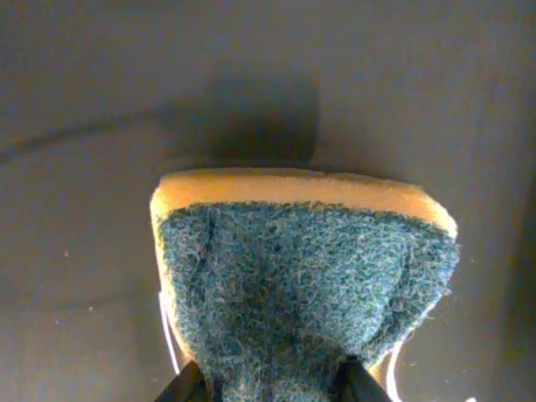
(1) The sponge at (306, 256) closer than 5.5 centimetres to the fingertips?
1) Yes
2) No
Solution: 1
